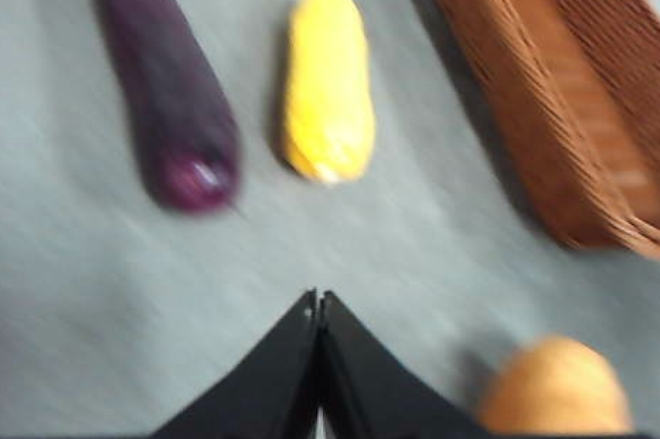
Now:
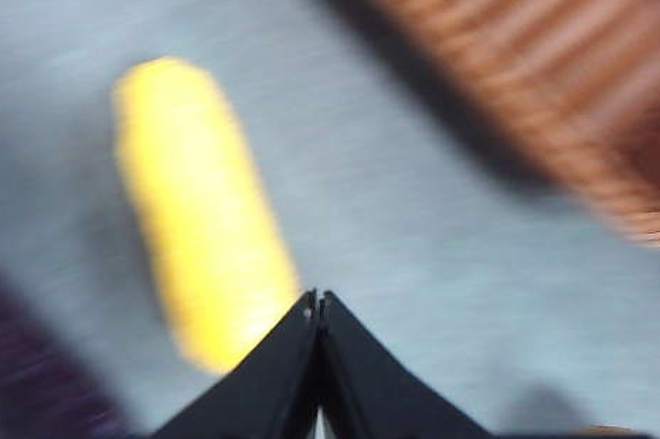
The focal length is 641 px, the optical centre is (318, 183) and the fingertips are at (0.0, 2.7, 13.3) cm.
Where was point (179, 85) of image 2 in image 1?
[339, 2]
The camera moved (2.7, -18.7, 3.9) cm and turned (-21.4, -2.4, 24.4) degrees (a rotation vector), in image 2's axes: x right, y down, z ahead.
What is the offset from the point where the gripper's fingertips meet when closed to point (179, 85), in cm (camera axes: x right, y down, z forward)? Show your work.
In image 1: (339, 2)
Lens distortion: small
With the camera's turn undone = (339, 2) rotated by (21.4, 2.4, -24.4) degrees = (222, -291)
Parallax in y = -291 - 85 = -376 px
Pixels from centre = -291 - 183 = -474 px
Depth = (focal length × move down - pixels from centre × move ahead) / parallax = (641 × (-18.7) - (-474) × 3.9) / (-376) = (-11986.7 - (-1848.6)) / (-376) = -10138.1 / (-376) = 27.0 cm
Right of the camera = (x - centre x) × depth / focal length = (179 - 318) × 27.0 / 641 = -5.9 cm
Down from the camera = (y - centre y) × depth / focal length = (85 - 183) × 27.0 / 641 = -4.1 cm
Offset = (right, down, depth) - fingertips = (-5.9, -4.1, 27.0) - (0.0, 2.7, 13.3) = (-5.9, -6.8, 13.7) cm
If I closed now, would that point be between the fingertips? no
